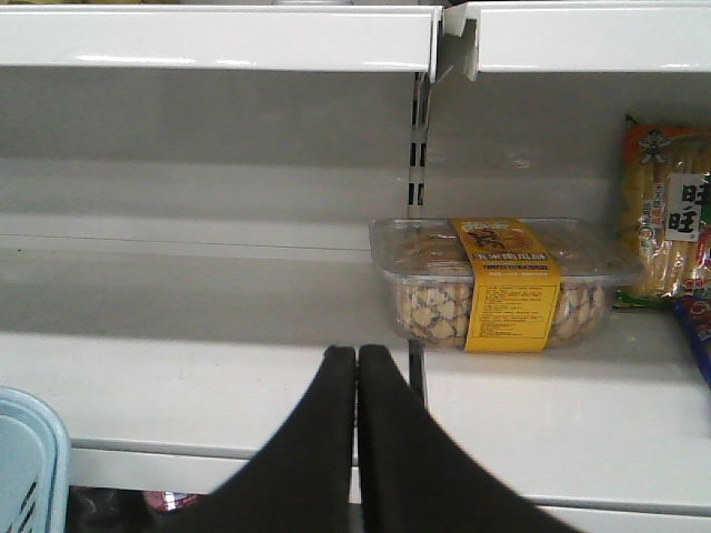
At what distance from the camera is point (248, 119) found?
651 mm

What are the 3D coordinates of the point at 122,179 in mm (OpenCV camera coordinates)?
(-294, -92, 697)

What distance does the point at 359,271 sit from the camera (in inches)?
27.10

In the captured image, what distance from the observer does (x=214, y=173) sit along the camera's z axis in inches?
26.86

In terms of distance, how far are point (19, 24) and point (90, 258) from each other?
488 millimetres

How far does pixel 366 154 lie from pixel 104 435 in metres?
0.40

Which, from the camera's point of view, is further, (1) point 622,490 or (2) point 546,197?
(2) point 546,197

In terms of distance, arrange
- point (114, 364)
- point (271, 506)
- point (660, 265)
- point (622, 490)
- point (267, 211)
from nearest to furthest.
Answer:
1. point (271, 506)
2. point (622, 490)
3. point (114, 364)
4. point (660, 265)
5. point (267, 211)

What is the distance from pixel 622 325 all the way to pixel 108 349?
0.51 m

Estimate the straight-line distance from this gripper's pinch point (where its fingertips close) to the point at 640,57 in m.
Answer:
0.21

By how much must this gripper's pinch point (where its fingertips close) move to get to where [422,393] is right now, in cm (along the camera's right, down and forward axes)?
(5.6, 9.0, 34.5)

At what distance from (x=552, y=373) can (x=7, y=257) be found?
68.2cm

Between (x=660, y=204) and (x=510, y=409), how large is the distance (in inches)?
11.42

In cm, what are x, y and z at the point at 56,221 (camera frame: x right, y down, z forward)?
(-39.5, -4.0, 72.8)

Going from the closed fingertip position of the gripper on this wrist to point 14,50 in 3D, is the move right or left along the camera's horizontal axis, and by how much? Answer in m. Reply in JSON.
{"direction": "left", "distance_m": 0.180}

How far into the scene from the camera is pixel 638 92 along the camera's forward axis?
1.944 ft

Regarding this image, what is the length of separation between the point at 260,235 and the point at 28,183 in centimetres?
30.4

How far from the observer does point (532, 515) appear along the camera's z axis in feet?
0.20

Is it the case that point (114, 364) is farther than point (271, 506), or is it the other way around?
point (114, 364)

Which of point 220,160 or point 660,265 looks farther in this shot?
point 220,160

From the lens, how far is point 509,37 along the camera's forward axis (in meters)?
0.25

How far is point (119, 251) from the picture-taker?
2.421ft

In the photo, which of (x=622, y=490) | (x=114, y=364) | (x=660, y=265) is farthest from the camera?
(x=660, y=265)

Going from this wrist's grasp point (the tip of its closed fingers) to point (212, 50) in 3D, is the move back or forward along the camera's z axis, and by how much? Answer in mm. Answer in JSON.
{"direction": "forward", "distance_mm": 162}

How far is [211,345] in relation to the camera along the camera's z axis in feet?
1.74

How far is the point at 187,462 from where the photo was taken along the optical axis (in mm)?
399

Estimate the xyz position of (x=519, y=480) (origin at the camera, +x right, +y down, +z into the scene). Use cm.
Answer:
(11.0, 15.4, 37.4)
